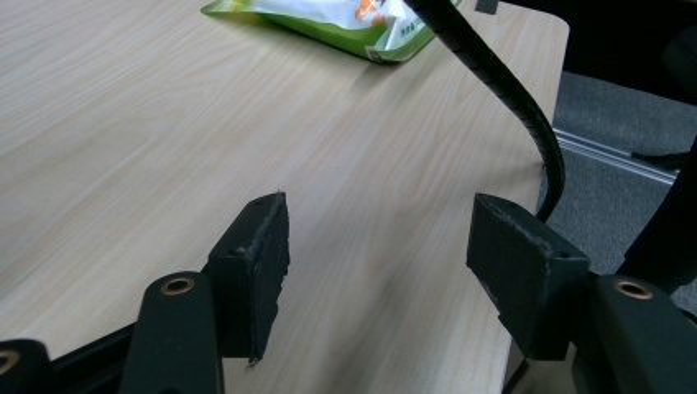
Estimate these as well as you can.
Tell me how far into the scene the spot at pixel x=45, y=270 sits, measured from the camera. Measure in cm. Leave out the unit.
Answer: 16.7
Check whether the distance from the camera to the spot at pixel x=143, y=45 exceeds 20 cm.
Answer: Yes.
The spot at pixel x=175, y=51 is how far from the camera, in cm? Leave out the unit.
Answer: 28.4
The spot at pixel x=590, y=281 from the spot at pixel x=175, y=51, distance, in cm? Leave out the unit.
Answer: 31.4
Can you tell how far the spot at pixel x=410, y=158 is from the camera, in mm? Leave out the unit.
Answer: 226
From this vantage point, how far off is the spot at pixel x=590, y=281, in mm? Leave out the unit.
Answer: 69
